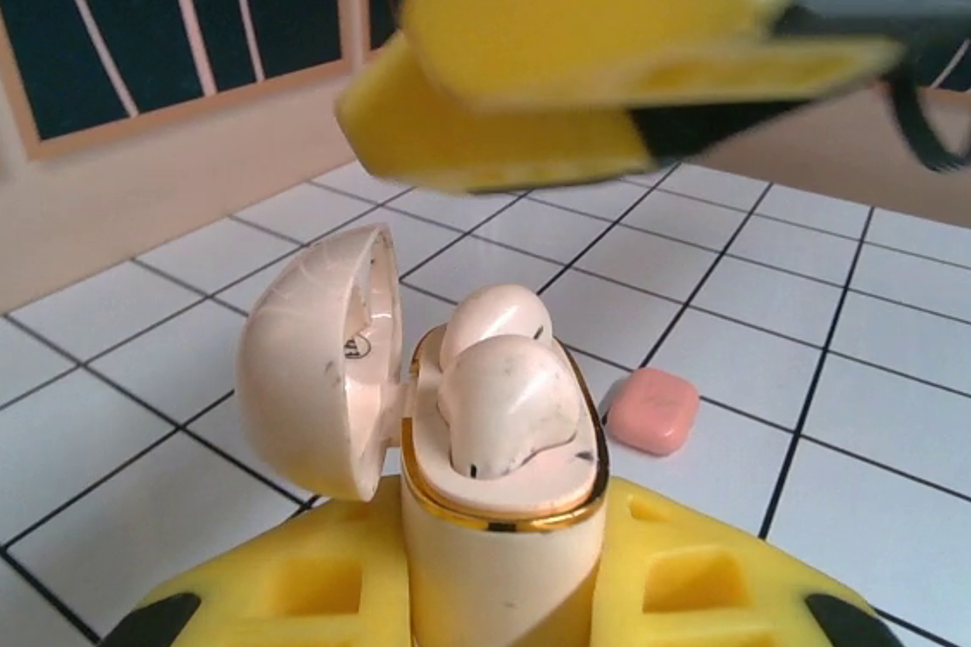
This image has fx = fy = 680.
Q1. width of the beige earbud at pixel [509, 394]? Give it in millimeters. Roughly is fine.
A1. around 13 mm

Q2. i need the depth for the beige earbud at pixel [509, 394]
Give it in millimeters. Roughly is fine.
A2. around 64 mm

